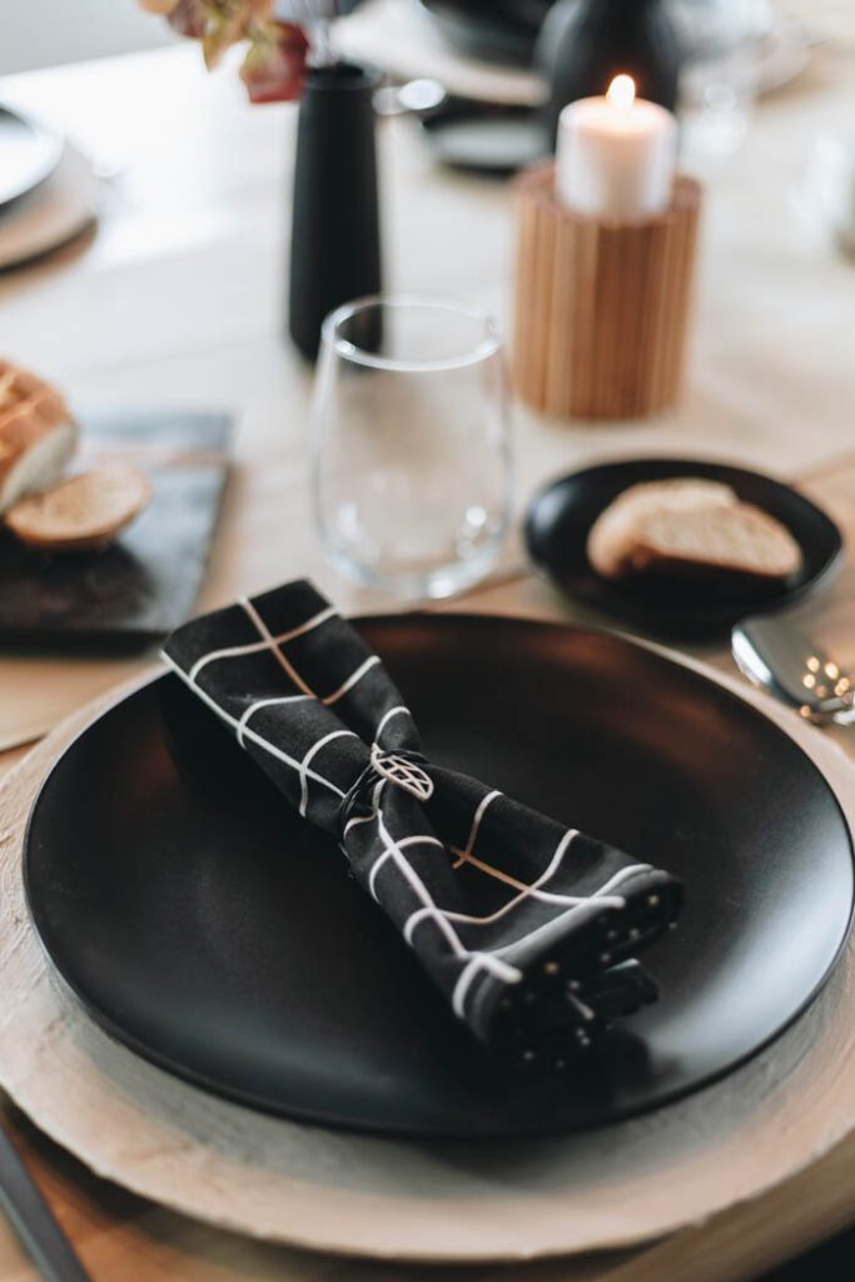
Query: Checking: how far is the small black plate seen at (675, 597) from my camera right now?
A. 282.3 cm B. 166.1 cm C. 97.8 cm
Result: C. 97.8 cm
Query: Checking: how far is the ribbed wooden holder seen at (602, 304) from my camera right now?
A. 256.3 cm B. 113.7 cm C. 170.7 cm
Result: B. 113.7 cm
Query: Checking: how far is the black ceramic vase seen at (332, 199) from my camera right now?
A. 116.0 cm B. 170.0 cm C. 79.1 cm D. 54.0 cm
Result: A. 116.0 cm
Query: Checking: how far is the stemless wine glass seen at (413, 443) from my camera right now?
A. 352.7 cm B. 641.0 cm C. 106.8 cm D. 194.1 cm
Result: C. 106.8 cm
